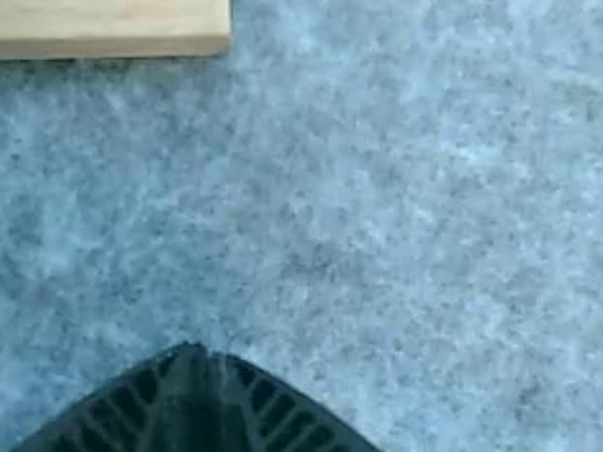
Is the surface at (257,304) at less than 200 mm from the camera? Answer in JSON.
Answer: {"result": true}
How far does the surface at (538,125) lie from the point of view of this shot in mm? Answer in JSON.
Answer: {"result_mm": 144}
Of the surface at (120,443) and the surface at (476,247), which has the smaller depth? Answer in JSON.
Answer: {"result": "surface at (120,443)"}
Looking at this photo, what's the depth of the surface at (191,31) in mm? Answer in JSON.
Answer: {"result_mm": 128}
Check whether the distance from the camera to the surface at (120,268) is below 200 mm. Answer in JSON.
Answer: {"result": true}
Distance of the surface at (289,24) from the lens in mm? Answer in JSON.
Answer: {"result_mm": 139}
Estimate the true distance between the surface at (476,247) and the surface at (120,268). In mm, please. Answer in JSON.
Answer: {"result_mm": 56}
